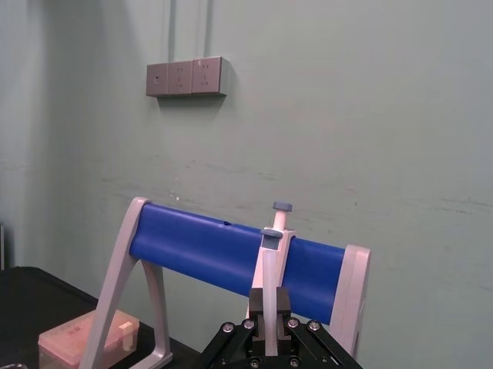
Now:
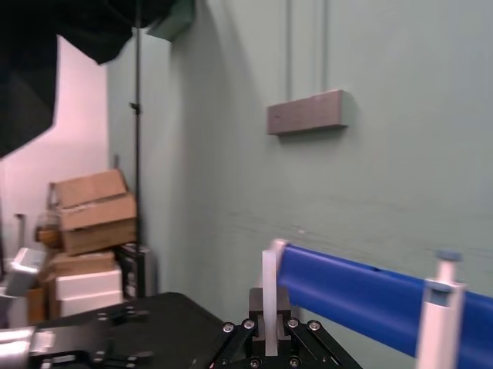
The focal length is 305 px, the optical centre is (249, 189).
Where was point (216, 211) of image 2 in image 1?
[85, 176]
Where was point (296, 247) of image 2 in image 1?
[156, 205]
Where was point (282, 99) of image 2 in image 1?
[163, 59]
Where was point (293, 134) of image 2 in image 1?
[174, 98]
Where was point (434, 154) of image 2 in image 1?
[297, 129]
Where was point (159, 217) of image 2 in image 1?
[13, 182]
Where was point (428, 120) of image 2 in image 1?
[295, 97]
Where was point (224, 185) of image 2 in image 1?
[96, 148]
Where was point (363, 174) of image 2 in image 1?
[237, 143]
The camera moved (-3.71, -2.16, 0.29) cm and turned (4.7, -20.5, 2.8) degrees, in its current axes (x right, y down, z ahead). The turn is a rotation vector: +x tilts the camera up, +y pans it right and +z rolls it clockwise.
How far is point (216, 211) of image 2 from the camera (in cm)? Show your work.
Match in image 1: (85, 176)
Lens distortion: small
Corrected for the turn = (85, 176) rotated by (-4.7, 20.5, -2.8) degrees = (208, 206)
Shift in x = 208 − 216 = -8 px, too small to triangulate
Depth ≈ 125.0 cm
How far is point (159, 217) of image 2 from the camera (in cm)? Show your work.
Match in image 1: (13, 182)
Lens distortion: small
Corrected for the turn = (13, 182) rotated by (-4.7, 20.5, -2.8) degrees = (155, 214)
Shift in x = 155 − 159 = -4 px, too small to triangulate
Depth ≈ 171.3 cm
